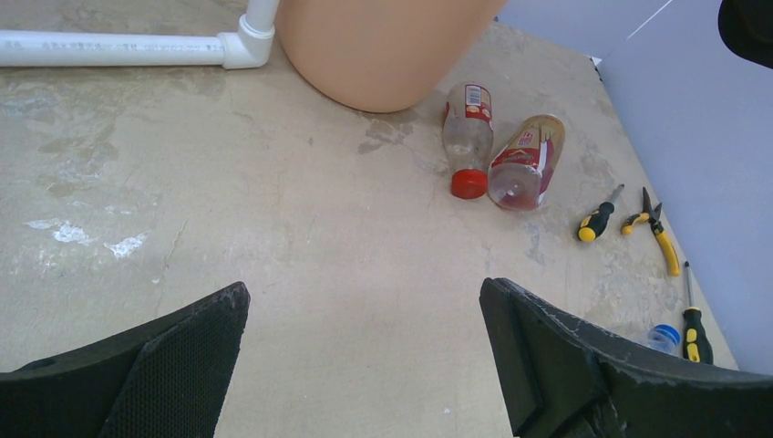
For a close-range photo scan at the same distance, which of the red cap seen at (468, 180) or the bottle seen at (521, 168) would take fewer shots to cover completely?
The red cap.

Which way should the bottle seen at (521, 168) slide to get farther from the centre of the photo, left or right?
Right.

